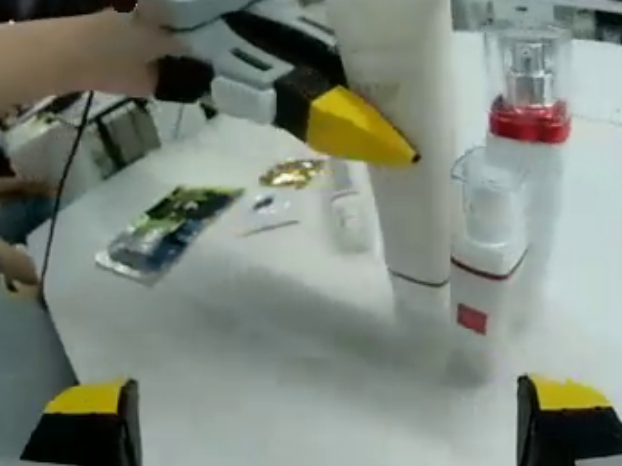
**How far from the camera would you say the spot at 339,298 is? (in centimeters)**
Roughly 26.4 cm from the viewpoint.

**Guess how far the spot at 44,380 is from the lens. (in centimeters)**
It's 24.6 cm away.

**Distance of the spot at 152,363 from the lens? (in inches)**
Close to 9.9 in.

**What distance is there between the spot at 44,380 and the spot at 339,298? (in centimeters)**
Straight line: 25.5 cm.

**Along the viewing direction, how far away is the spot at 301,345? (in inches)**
9.4 in or so.

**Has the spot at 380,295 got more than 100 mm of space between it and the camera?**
yes

